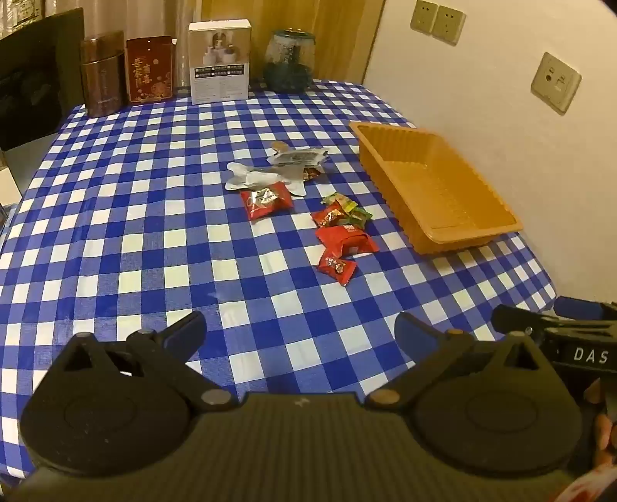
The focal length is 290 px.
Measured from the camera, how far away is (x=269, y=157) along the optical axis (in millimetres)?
438

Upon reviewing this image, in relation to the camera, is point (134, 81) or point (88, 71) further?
point (134, 81)

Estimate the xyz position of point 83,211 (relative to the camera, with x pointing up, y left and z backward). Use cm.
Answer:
(4.8, 31.4, -32.8)

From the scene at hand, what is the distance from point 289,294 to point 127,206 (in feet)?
0.845

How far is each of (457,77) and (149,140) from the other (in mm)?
664

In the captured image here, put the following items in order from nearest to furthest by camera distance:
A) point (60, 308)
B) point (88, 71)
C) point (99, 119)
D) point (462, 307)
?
point (60, 308) < point (462, 307) < point (88, 71) < point (99, 119)

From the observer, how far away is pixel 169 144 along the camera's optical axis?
18.12 inches

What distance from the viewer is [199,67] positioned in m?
0.517

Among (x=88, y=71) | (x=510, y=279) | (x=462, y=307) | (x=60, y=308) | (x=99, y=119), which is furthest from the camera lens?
(x=99, y=119)

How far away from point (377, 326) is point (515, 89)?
516 mm

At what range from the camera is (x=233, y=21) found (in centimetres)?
49.7

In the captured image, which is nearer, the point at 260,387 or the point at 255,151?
the point at 260,387

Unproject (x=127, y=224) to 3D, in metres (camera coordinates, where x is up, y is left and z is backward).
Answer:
(0.025, 0.227, -0.328)

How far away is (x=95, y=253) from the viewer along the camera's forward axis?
290 millimetres

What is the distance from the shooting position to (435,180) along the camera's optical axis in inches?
19.97

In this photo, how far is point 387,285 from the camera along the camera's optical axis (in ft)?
1.078

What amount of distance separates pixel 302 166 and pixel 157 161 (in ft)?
0.798

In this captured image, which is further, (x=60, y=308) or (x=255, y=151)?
(x=255, y=151)

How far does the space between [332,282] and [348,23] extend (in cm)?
76.3

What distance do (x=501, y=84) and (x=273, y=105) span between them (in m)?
0.508

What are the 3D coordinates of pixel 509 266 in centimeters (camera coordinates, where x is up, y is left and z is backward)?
(-3.7, -34.7, -38.4)

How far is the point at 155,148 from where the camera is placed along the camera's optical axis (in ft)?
1.466

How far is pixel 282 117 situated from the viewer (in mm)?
574
